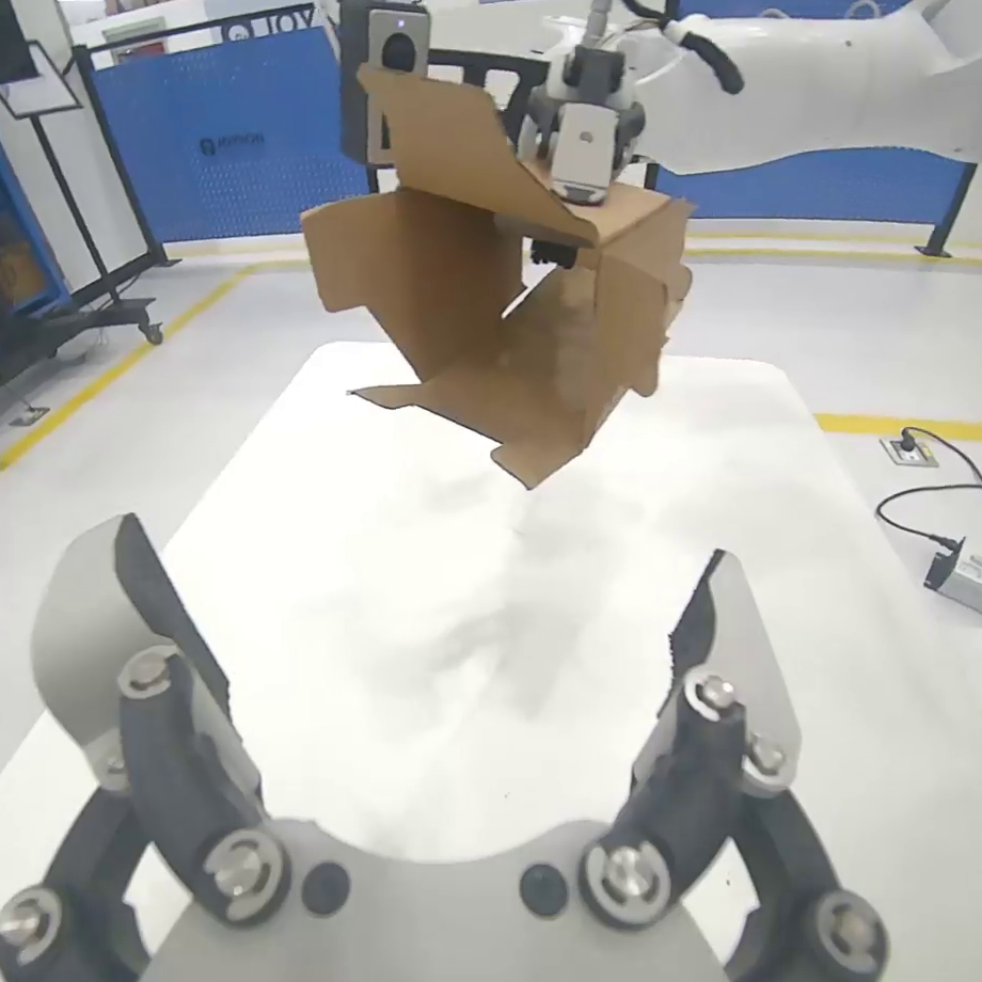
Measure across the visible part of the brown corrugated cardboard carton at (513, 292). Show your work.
True span ≈ 12.2 cm
Edges: (344, 200), (656, 370)
Apparent span = √((656 - 344)² + (370 - 200)²) = 355 px
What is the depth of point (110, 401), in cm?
196.3
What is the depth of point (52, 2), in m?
2.195
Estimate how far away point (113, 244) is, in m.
2.961
